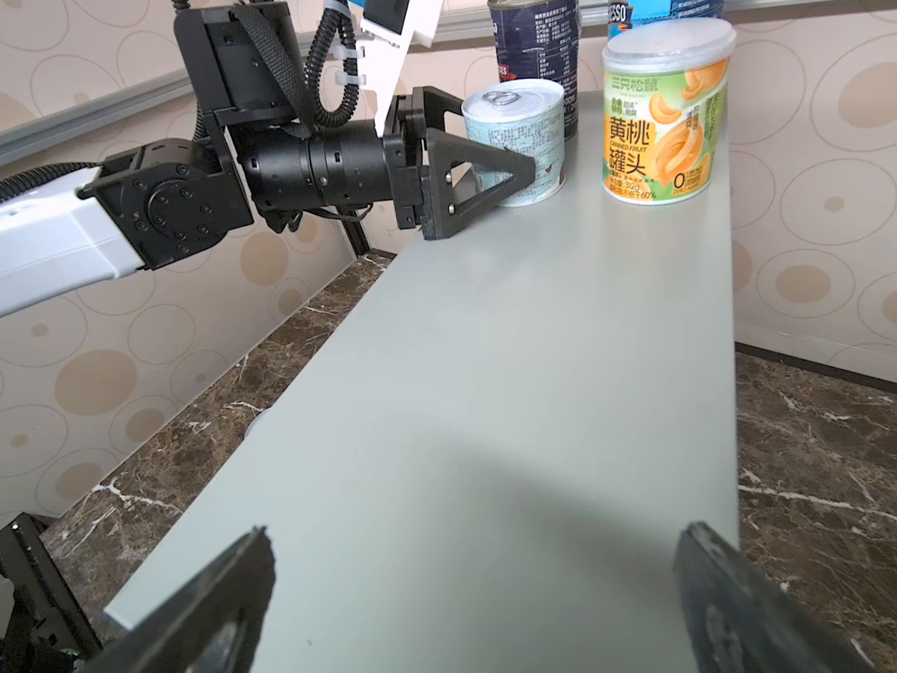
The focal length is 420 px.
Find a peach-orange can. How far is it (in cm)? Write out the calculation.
Position in the image: (665, 63)
Opposite edges: (604, 111), (725, 111)
Apparent size = 725 − 604 = 121 px
Actual size ≈ 7.3 cm
Distance = focal length × actual size ÷ apparent size = 420 × 7.3 ÷ 121 = 25.3 cm
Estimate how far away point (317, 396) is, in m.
0.212
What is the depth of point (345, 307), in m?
0.867
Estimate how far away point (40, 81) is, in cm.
55.4
